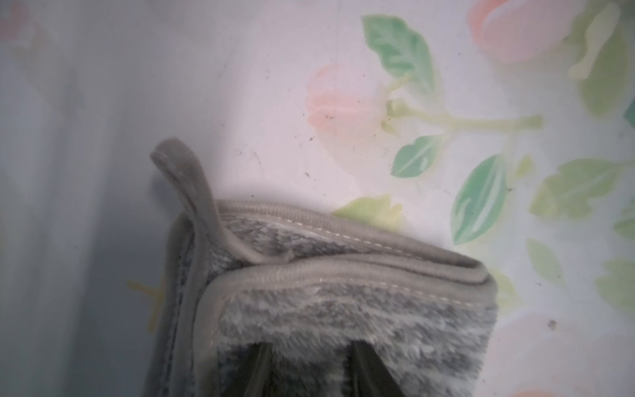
Input: Horizontal alignment with the yellow cross requires moving which way, left or right?
Output: Left.
Input: Ignoring left-right and up-down, how far ahead of the fingers along the gripper's axis is the yellow cross?
Output: 0.3 inches.
